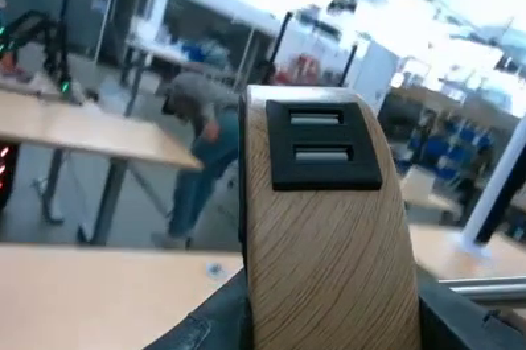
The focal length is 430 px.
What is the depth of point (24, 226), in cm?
269.2
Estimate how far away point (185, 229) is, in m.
3.02
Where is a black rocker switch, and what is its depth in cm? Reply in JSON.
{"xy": [321, 145], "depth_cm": 10.3}
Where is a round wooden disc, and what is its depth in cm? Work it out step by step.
Location: (329, 271)
Edges: (247, 269), (413, 259)
Span in the image = sqrt((413 - 247)^2 + (269 - 259)^2) = 166 px
Actual span: about 3.4 cm
Depth = focal length * actual span / span in the image = 430 * 3.4 / 166 = 8.8 cm
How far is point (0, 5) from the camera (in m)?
3.26
